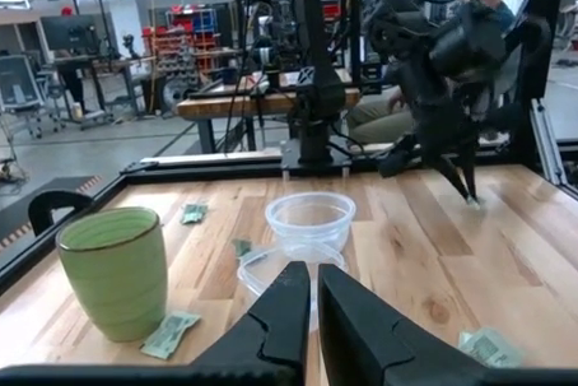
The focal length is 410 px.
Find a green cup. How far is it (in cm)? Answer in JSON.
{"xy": [93, 261], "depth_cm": 34.2}
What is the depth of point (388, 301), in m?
0.411
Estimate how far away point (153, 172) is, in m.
0.822
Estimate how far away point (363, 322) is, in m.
0.073
